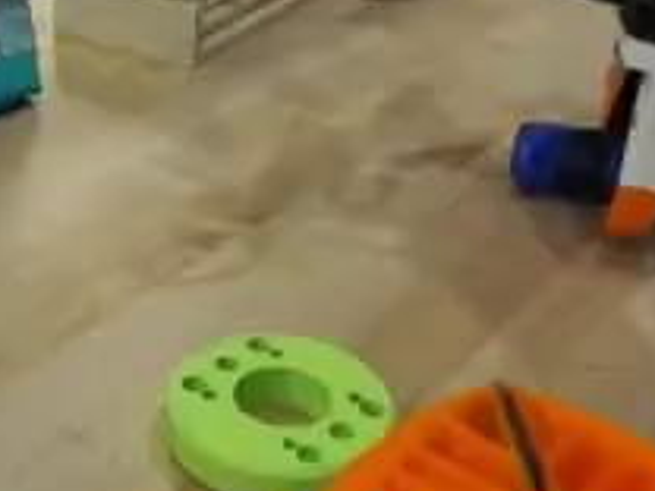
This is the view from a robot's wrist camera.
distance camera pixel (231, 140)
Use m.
~0.647 m

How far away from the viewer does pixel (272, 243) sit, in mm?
~558 mm

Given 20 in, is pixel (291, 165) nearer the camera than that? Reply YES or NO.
NO

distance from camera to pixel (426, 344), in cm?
~50.2 cm

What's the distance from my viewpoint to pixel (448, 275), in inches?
~21.8 in

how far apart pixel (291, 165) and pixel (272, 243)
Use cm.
~8.3 cm

